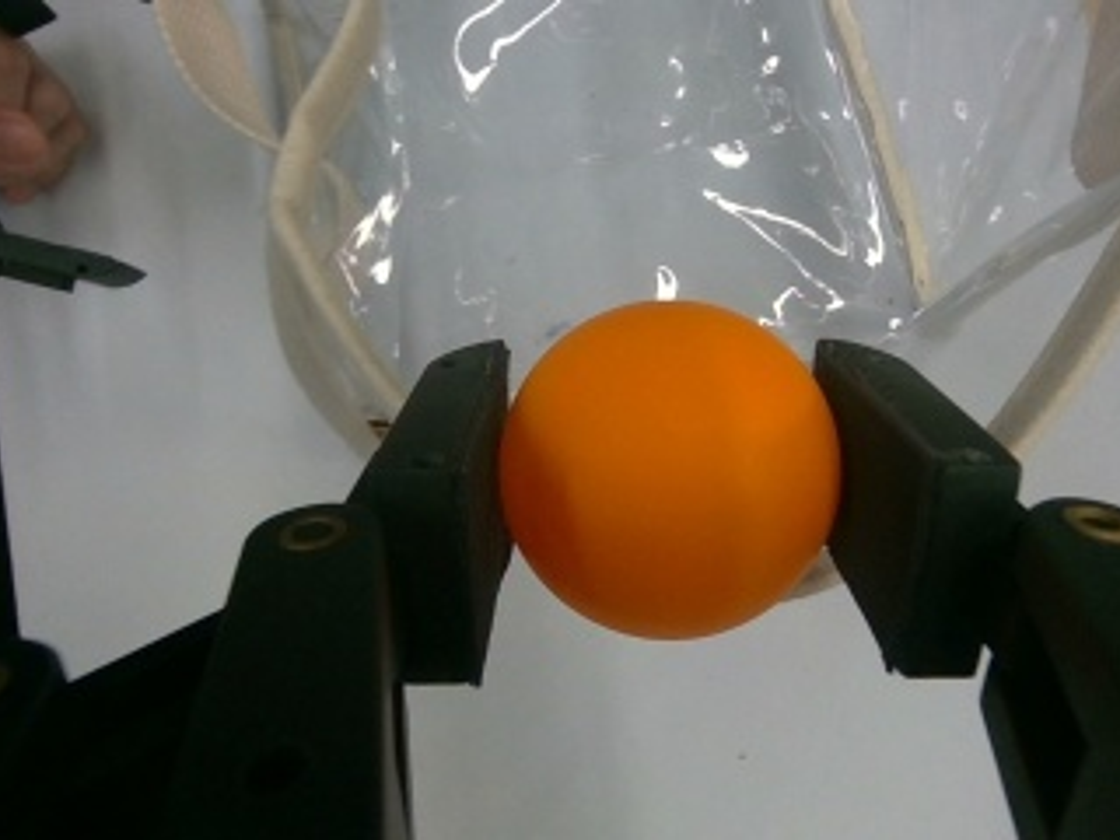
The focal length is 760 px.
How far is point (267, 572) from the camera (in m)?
0.07
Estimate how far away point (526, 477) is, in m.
0.09
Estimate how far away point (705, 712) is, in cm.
30.8
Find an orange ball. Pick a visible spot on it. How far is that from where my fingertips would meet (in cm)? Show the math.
Where the fingertips would meet: pixel (667, 478), depth ≈ 11.2 cm
Orange ball: pixel (666, 442), depth ≈ 8.8 cm
Forward = object depth - fingertip depth = 8.8 - 11.2 = -2.4 cm
Right of the fingertips ≈ -0.2 cm
Down from the fingertips ≈ -0.6 cm
Distance = √(forward² + right² + down²) = √((-2.4)² + (-0.2)² + (-0.6)²) = 2.5 cm
